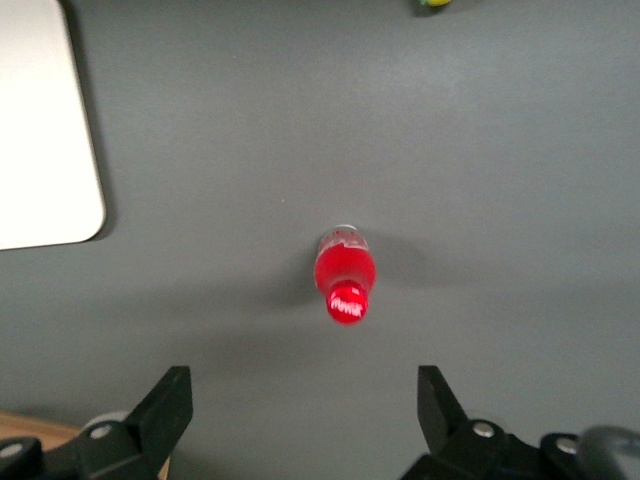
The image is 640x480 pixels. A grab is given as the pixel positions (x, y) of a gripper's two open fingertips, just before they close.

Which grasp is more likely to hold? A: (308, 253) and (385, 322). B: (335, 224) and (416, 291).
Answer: A

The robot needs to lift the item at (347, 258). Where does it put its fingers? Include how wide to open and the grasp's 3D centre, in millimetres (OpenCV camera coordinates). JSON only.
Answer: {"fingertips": [[311, 301], [375, 268]], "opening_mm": 52, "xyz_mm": [13, 32, 276]}

